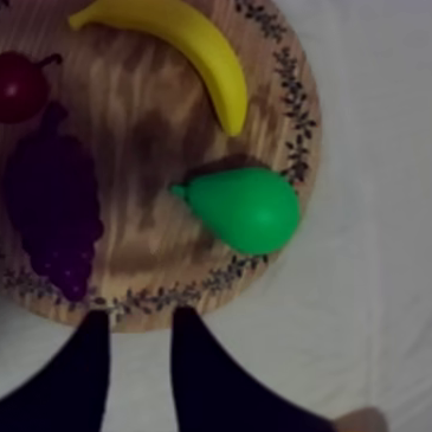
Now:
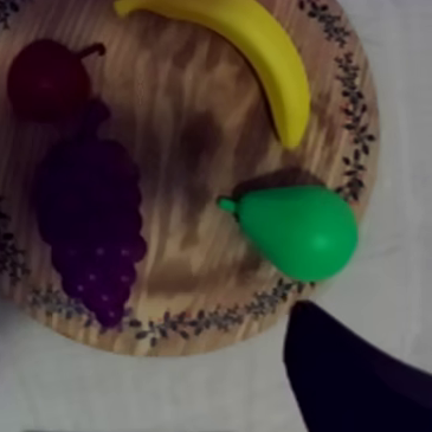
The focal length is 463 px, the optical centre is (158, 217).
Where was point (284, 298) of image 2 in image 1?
[239, 274]
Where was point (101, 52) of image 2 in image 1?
[58, 61]
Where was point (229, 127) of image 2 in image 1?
[175, 121]
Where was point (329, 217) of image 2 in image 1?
[268, 194]
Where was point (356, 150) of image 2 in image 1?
[299, 135]
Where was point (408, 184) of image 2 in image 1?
[355, 165]
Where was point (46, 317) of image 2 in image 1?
[20, 298]
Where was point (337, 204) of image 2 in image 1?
[279, 182]
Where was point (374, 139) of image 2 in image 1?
[316, 124]
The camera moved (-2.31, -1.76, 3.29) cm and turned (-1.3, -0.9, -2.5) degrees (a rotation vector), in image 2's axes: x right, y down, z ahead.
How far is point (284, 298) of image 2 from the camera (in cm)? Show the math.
Match in image 1: (239, 274)
Lens distortion: too large to triangulate
Depth by eye ~ 30.1 cm
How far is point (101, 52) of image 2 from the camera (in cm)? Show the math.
Match in image 1: (58, 61)
Lens distortion: too large to triangulate
Depth by eye ~ 25.6 cm
